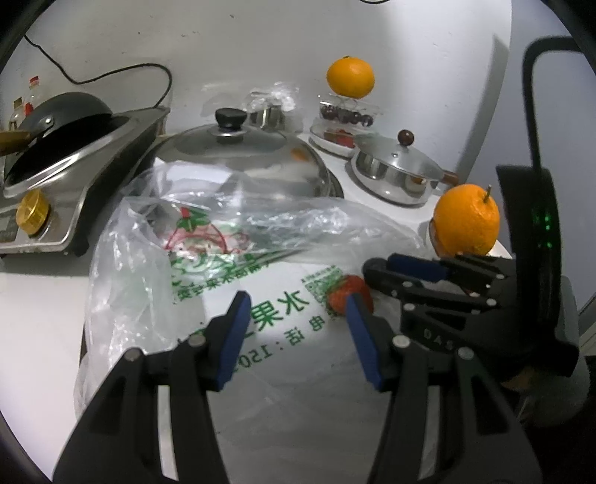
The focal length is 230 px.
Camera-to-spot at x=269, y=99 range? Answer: 35.9 cm
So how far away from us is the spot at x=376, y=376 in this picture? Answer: 6.7 cm
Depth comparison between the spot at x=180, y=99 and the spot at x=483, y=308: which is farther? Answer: The spot at x=180, y=99
